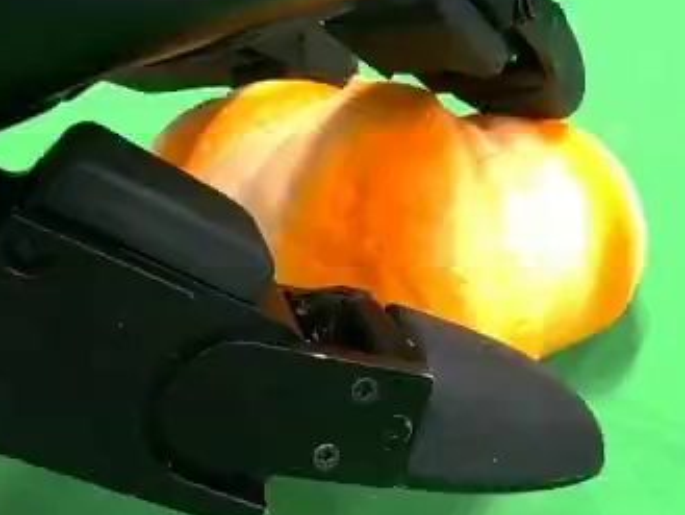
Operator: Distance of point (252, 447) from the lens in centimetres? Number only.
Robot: 9.2
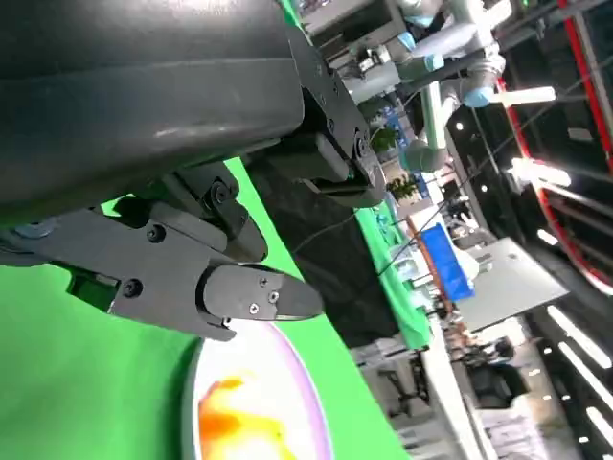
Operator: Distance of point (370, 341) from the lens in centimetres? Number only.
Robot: 110.3
